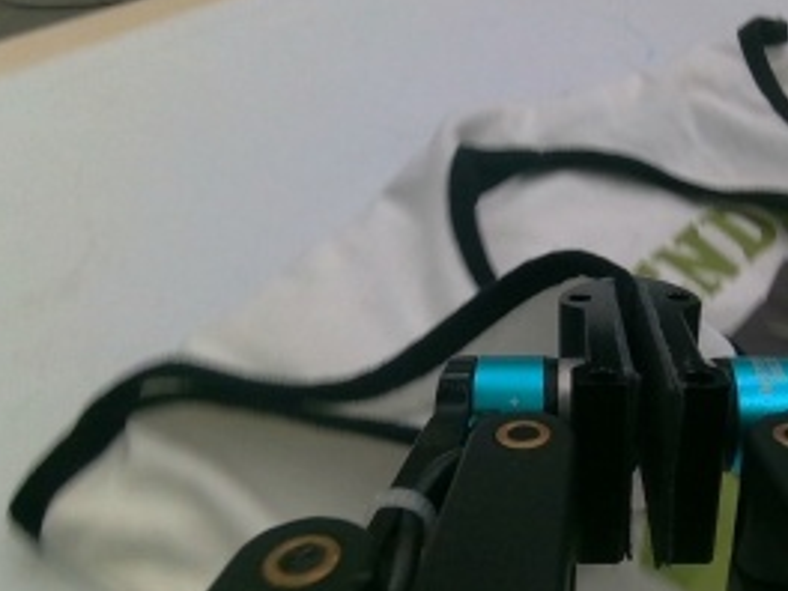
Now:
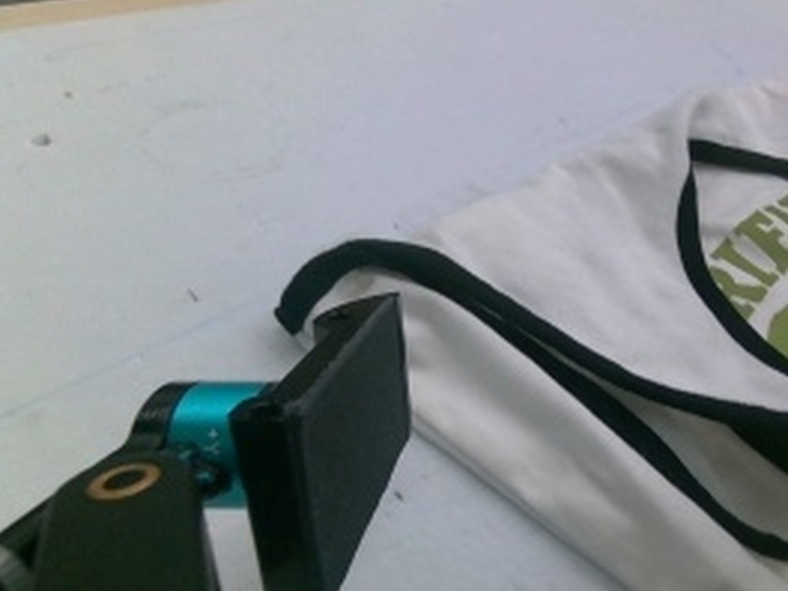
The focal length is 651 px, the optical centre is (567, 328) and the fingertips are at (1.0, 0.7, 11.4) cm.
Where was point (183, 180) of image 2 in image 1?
out of view
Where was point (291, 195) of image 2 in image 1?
[79, 328]
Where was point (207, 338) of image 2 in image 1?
out of view
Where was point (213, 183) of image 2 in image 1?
out of view
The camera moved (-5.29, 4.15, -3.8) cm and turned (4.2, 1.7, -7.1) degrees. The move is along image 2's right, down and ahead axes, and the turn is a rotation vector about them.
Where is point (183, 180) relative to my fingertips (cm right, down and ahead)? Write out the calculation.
In image 1: out of view, so can't triangulate
Depth by eye ≈ 21.9 cm
Right of the camera ≈ -13.1 cm
Down from the camera ≈ -5.0 cm
Offset = (right, down, depth) - fingertips = (-13.1, -5.0, 21.9) - (1.0, 0.7, 11.4) = (-14.1, -5.7, 10.5) cm
Between the fingers? no
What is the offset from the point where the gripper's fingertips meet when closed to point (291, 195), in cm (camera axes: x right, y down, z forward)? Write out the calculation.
In image 1: (79, 328)
Lens distortion: small
Without the rotation = (79, 328) rotated by (-4.2, -1.7, 7.1) degrees = (49, 313)
Disparity in x = 49 - 291 = -242 px
Pixels from centre = 49 - 567 = -518 px
Depth = (focal length · move right - pixels from centre · move ahead) / disparity = (651 · (-5.29) - (-518) · (-3.8)) / (-242) = (-3443.79 - 1968.4) / (-242) = -5412.19 / (-242) = 22.4 cm
Right of the camera = (x - centre x) · depth / focal length = (291 - 567) · 22.4 / 651 = -9.5 cm
Down from the camera = (y - centre y) · depth / focal length = (195 - 328) · 22.4 / 651 = -4.6 cm
Offset = (right, down, depth) - fingertips = (-9.5, -4.6, 22.4) - (1.0, 0.7, 11.4) = (-10.5, -5.3, 11.0) cm
Between the fingers? no
